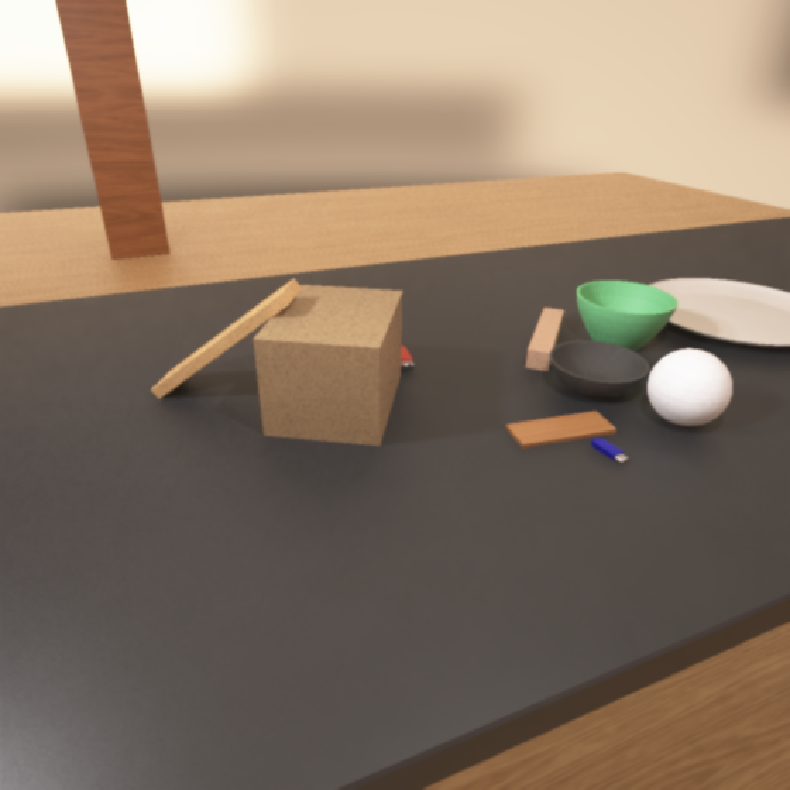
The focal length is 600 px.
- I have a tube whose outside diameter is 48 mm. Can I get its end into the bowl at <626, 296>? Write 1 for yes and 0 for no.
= 1
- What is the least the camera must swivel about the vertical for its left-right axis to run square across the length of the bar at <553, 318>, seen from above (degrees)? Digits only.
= 19
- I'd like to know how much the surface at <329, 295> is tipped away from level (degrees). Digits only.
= 0
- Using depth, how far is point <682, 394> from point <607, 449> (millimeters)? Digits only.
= 80
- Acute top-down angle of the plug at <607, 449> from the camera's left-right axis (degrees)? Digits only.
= 60
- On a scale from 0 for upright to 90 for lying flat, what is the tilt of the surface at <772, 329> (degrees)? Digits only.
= 90
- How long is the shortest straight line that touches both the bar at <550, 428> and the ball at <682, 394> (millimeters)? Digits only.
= 41
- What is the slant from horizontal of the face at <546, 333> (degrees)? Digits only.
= 1
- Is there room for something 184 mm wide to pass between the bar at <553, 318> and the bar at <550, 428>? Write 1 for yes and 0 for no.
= 0
